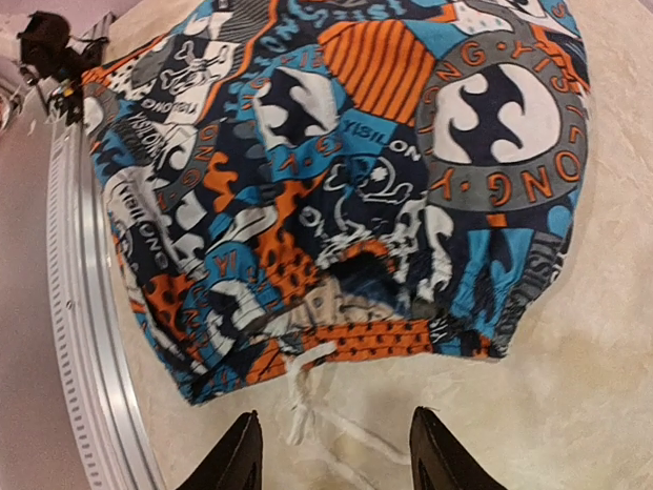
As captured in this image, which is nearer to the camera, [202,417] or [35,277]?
[202,417]

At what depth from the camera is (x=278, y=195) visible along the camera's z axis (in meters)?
0.261

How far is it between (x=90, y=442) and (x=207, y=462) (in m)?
0.373

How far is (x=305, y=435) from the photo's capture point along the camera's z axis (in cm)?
24.4

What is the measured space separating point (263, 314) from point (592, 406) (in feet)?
0.826

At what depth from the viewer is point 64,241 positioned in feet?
1.260

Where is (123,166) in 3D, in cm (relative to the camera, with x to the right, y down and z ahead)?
(-20.7, -7.9, 32.0)

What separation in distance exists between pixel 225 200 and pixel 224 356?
5.16 inches

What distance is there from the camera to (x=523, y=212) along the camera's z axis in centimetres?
18.8

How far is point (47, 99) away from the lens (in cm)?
51.8

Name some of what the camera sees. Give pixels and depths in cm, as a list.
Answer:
- metal rail [79, 310]: 34.4 cm
- waistband [393, 334]: 23.5 cm
- white drawstring [300, 422]: 24.8 cm

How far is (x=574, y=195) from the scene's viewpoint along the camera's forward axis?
0.181 m

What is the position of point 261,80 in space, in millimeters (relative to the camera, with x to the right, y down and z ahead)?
(-65, -163, 328)

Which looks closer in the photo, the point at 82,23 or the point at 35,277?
the point at 35,277

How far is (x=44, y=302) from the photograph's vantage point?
1.219 feet

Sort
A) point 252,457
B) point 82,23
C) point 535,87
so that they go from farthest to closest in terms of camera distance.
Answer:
1. point 82,23
2. point 535,87
3. point 252,457

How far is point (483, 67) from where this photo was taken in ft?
0.776

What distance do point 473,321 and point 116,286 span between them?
33.9 centimetres
